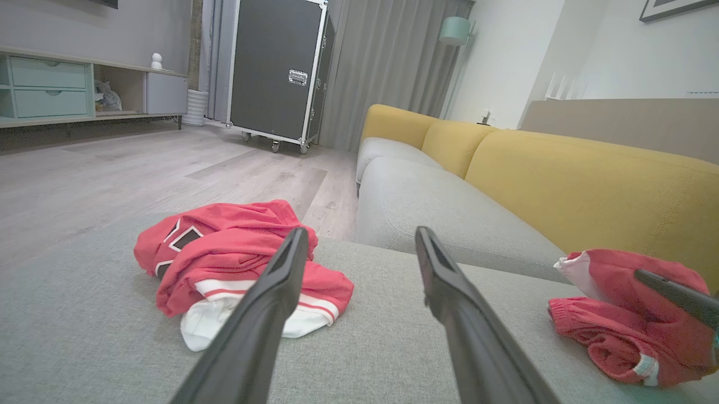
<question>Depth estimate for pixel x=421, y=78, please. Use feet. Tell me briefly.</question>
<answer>The photo places pixel x=421, y=78 at a depth of 10.9 feet.</answer>
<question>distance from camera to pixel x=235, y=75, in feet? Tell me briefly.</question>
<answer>From the lens, pixel x=235, y=75 is about 7.5 feet away.</answer>
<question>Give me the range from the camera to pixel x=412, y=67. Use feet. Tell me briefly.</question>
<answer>The camera's distance to pixel x=412, y=67 comes out to 10.8 feet.</answer>
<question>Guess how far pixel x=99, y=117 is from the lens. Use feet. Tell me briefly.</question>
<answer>Looking through the camera, pixel x=99, y=117 is about 5.4 feet away.</answer>
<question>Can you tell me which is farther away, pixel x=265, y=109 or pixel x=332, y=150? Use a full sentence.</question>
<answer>Checking pixel x=265, y=109 against pixel x=332, y=150, the farther from the camera turns out to be pixel x=332, y=150.</answer>
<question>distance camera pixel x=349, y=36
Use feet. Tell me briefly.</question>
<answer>The distance from the camera to pixel x=349, y=36 is 10.4 feet.</answer>
